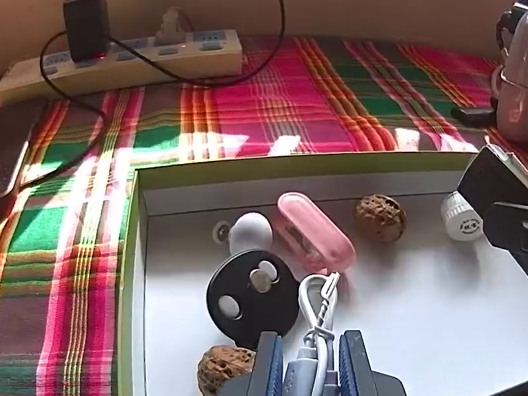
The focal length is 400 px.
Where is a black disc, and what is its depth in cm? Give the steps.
Pixel: (251, 298)
Edge pixels: (221, 265), (288, 332)
Span in pixels = sqrt((288 - 221)^2 + (332 - 265)^2) = 95 px
Actual span ≈ 4.1 cm
Depth = focal length * actual span / span in pixels = 400 * 4.1 / 95 = 17.3 cm
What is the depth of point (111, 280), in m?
0.186
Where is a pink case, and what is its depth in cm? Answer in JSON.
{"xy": [315, 239], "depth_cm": 18.8}
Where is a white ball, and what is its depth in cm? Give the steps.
Pixel: (251, 230)
Edge pixels: (228, 236), (272, 229)
Span in pixels = sqrt((272 - 228)^2 + (236 - 229)^2) = 45 px
Actual span ≈ 2.2 cm
Depth = focal length * actual span / span in pixels = 400 * 2.2 / 45 = 19.6 cm
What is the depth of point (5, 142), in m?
0.240
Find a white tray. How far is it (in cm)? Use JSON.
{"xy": [464, 320], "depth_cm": 19.3}
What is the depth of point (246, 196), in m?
0.222
